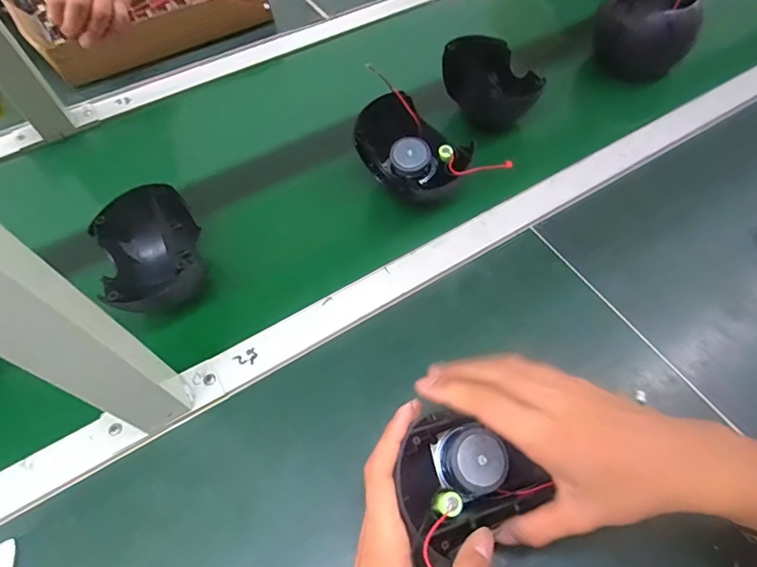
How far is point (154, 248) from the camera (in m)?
0.416
